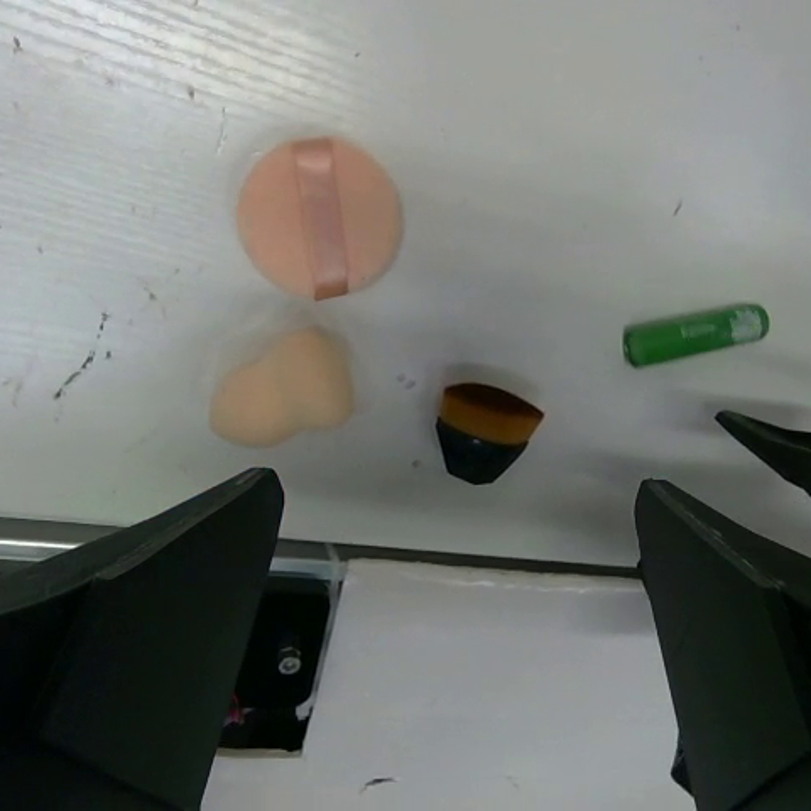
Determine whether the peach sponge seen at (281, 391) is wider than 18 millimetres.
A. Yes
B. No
A
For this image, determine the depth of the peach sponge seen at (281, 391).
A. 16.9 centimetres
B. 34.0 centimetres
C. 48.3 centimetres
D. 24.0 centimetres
D
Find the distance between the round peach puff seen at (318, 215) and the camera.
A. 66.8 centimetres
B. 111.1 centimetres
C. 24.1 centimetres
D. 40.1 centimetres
C
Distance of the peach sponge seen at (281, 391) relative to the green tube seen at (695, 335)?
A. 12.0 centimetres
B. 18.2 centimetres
B
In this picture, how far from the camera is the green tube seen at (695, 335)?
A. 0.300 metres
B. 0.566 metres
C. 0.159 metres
A
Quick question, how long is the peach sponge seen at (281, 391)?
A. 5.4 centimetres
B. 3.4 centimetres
A
